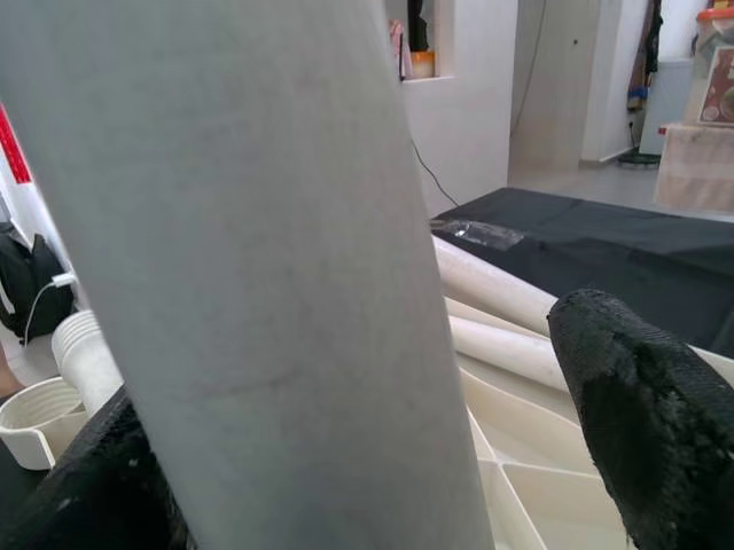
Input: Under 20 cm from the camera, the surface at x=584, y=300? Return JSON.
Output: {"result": true}
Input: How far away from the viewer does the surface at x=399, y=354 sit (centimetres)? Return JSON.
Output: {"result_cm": 5.8}
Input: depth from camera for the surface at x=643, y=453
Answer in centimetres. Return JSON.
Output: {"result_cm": 6.6}
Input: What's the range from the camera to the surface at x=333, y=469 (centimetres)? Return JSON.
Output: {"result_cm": 5.7}
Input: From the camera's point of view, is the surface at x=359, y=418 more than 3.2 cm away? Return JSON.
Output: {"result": true}
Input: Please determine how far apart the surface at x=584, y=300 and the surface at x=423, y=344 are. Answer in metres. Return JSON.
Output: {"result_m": 0.044}
